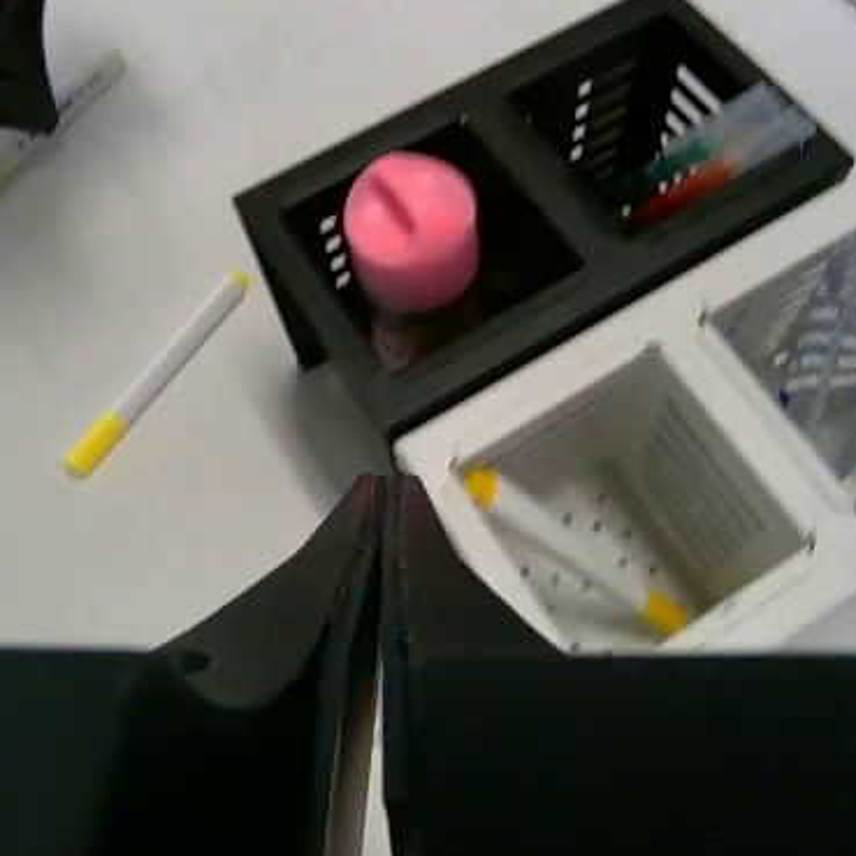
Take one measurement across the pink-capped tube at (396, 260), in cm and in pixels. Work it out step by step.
Physical size ~ 4.2 cm
Endpoints: (351, 270), (478, 243)
Apparent size = sqrt((478 - 351)**2 + (270 - 243)**2) = 130 px
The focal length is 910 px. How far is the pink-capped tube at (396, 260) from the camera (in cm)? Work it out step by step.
Depth = focal length * physical size / apparent size = 910 * 4.2 / 130 = 29.4 cm
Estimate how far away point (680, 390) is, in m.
0.281
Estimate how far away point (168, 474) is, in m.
0.413
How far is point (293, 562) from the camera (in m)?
0.105
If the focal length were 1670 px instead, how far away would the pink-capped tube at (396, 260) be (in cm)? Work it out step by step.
Depth = focal length * physical size / apparent size = 1670 * 4.2 / 130 = 54.0 cm
